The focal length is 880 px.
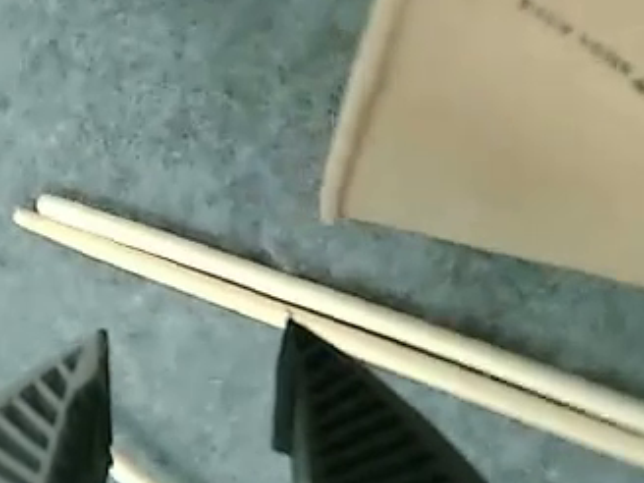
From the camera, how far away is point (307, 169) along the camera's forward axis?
20.5 centimetres

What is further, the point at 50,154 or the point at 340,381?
the point at 50,154

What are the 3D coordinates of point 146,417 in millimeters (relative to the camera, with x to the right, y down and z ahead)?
(-43, 44, 217)

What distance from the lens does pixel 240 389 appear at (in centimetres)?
21.1

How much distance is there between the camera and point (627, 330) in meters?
0.191

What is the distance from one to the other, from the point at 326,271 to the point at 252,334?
2.4 cm

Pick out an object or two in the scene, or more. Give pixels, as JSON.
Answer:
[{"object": "paper cup", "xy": [621, 140]}]

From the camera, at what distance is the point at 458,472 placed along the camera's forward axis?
100 millimetres

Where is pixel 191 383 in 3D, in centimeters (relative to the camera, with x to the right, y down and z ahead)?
(-3.2, 3.5, 21.4)

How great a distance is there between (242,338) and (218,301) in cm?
1.0

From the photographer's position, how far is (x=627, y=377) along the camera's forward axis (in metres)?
0.192

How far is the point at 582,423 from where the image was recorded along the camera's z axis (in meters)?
0.192

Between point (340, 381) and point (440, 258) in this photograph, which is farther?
point (440, 258)

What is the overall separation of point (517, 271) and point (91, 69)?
4.45 inches

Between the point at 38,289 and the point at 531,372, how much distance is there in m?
0.121

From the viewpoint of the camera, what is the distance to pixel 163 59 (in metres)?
0.213

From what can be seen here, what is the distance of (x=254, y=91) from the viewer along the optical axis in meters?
0.208

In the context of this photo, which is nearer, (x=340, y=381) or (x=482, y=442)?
(x=340, y=381)
